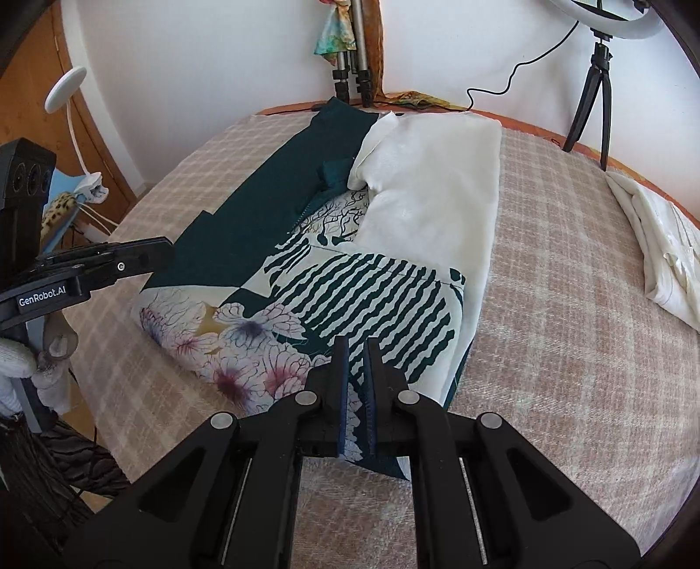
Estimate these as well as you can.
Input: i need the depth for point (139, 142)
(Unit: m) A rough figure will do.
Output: Roughly 0.91 m
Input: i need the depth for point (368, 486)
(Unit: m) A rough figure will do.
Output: Roughly 0.11 m
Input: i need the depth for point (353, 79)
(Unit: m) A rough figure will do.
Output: Roughly 0.41 m
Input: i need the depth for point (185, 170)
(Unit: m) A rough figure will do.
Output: Roughly 0.39 m
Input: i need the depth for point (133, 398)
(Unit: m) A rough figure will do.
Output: Roughly 0.15 m
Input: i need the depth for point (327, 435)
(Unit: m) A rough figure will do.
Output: Roughly 0.07 m
